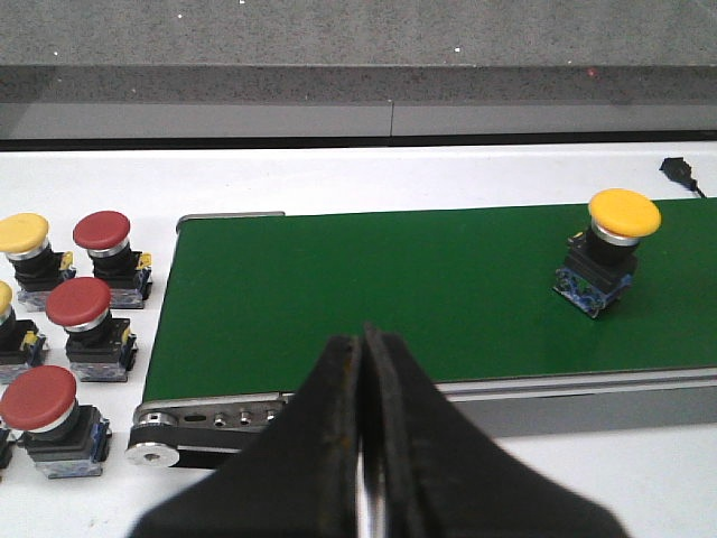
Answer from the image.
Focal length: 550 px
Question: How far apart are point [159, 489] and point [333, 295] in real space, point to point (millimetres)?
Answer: 158 millimetres

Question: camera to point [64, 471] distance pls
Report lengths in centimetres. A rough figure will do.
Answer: 33 centimetres

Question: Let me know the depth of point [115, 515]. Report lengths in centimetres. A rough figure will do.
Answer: 33 centimetres

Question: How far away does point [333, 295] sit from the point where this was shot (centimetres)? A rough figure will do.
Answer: 36 centimetres

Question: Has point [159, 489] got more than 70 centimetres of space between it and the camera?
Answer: no

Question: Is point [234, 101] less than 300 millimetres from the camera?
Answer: no

